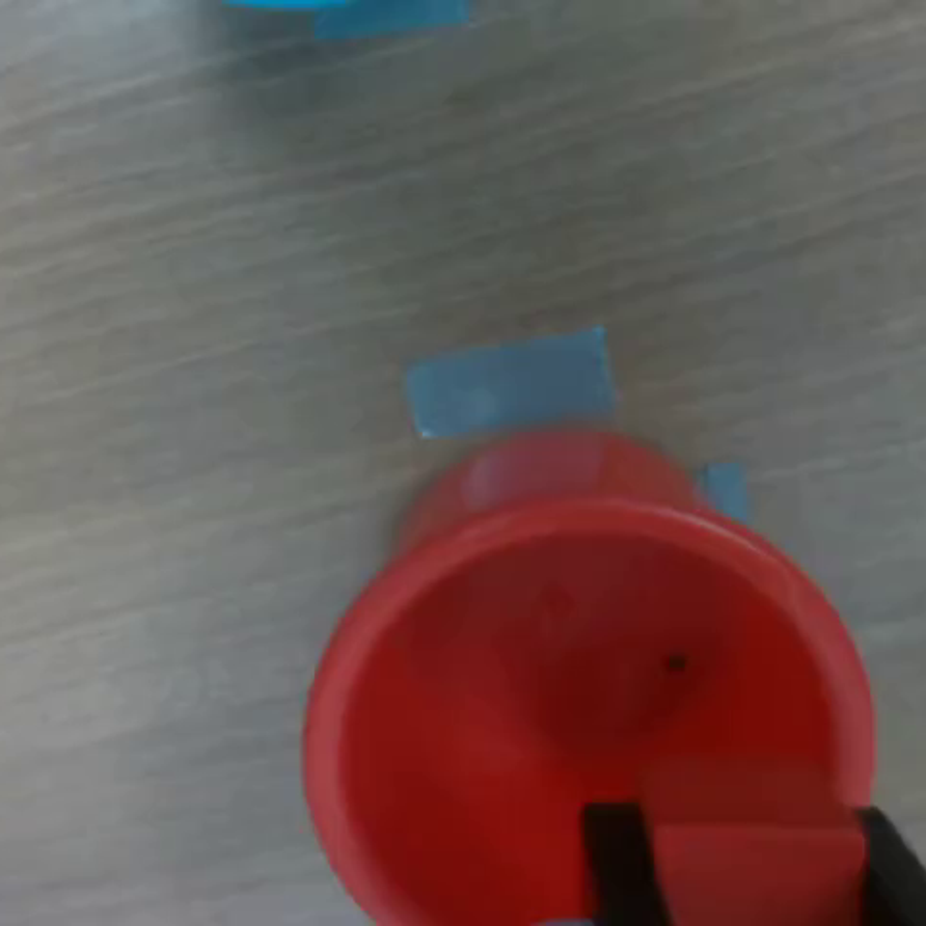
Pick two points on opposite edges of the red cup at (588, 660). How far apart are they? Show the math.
Actual span ≈ 8.8 cm
Edges: (305, 775), (802, 574)
Apparent span = √((802 - 305)² + (775 - 574)²) = 536 px
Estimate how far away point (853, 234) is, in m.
0.246
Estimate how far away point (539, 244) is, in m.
0.246
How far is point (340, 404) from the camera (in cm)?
25.5
